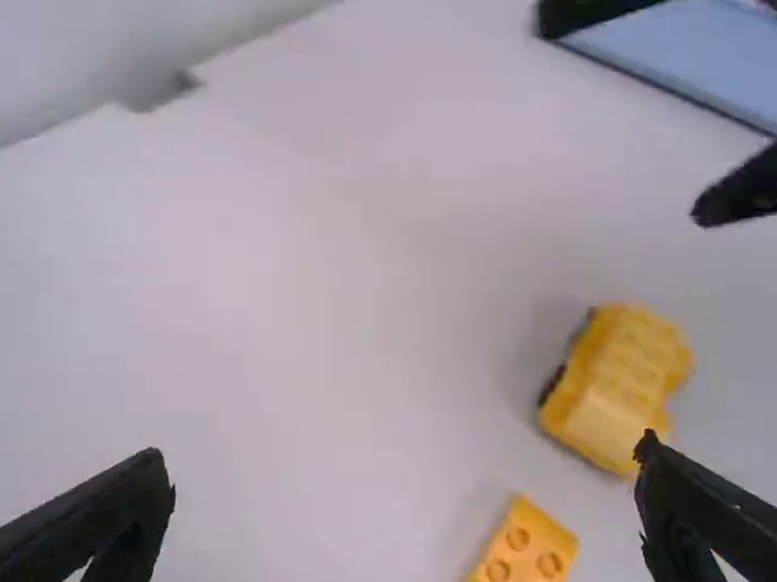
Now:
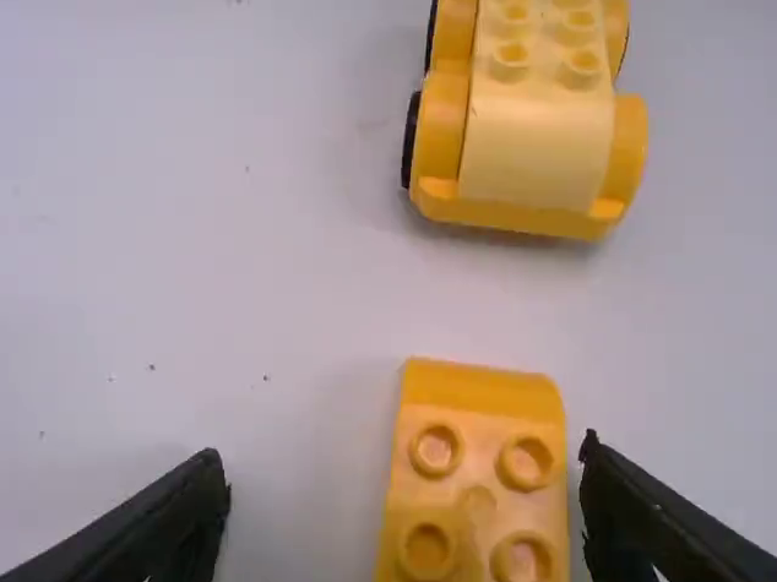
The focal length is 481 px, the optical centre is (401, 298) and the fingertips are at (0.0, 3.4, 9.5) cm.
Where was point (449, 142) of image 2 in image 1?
[565, 398]
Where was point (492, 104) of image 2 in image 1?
[595, 399]
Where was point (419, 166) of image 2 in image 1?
[549, 408]
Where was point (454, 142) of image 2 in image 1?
[567, 399]
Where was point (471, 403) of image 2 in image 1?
[539, 529]
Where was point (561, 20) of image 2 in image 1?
[641, 371]
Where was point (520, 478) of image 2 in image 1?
[547, 568]
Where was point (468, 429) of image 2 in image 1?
[534, 538]
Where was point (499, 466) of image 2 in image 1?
[540, 559]
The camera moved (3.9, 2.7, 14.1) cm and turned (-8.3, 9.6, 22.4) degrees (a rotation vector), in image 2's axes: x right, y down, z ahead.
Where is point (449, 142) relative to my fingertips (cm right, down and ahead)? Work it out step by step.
Same point in image 1: (565, 398)
Lens distortion: small
Corrected for the turn = (565, 398) rotated by (8.3, -9.6, -22.4) degrees = (491, 275)
Shift in y = 275 - 142 = 133 px
Pixels from centre = 275 - 298 = -23 px
Depth = (focal length × move down - pixels from centre × move ahead) / shift = (481 × 2.7 - (-23) × 14.1) / 133 = (1298.7 - (-324.3)) / 133 = 1623 / 133 = 12.2 cm
Right of the camera = (x - centre x) × depth / focal length = (449 - 401) × 12.2 / 481 = 1.2 cm
Down from the camera = (y - centre y) × depth / focal length = (142 - 298) × 12.2 / 481 = -4.0 cm
From the fingertips = (right, down, depth) - fingertips = (1.2, -4.0, 12.2) - (0.0, 3.4, 9.5) = (1.2, -7.4, 2.7) cm
Between the fingers? no
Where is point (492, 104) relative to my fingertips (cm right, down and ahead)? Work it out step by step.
Same point in image 1: (595, 399)
Lens distortion: small
Corrected for the turn = (595, 399) rotated by (8.3, -9.6, -22.4) degrees = (516, 265)
Shift in y = 265 - 104 = 161 px
Pixels from centre = 265 - 298 = -33 px
Depth = (focal length × move down - pixels from centre × move ahead) / shift = (481 × 2.7 - (-33) × 14.1) / 161 = (1298.7 - (-465.3)) / 161 = 1764 / 161 = 11.0 cm
Right of the camera = (x - centre x) × depth / focal length = (492 - 401) × 11.0 / 481 = 2.1 cm
Down from the camera = (y - centre y) × depth / focal length = (104 - 298) × 11.0 / 481 = -4.4 cm
From the fingertips = (right, down, depth) - fingertips = (2.1, -4.4, 11.0) - (0.0, 3.4, 9.5) = (2.1, -7.8, 1.5) cm
Between the fingers? no
